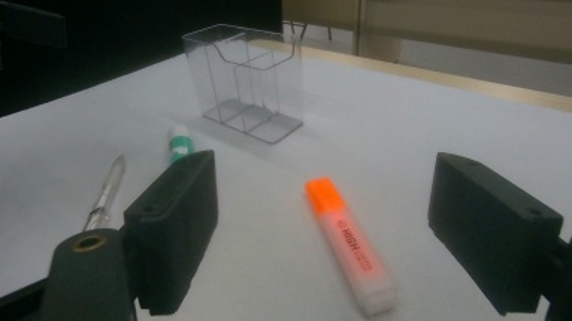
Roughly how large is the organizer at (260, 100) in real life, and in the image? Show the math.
Real size ≈ 13.0 cm
Opposite edges: (242, 29), (242, 132)
Size in the image = 132 - 29 = 103 px
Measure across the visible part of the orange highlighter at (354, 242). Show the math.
Real size ≈ 2.4 cm
Opposite edges: (335, 252), (365, 237)
Size in the image = √((365 - 335)² + (252 - 237)²) = 34 px
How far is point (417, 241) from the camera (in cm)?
24.0
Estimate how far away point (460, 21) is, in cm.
151.3
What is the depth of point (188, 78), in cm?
52.6
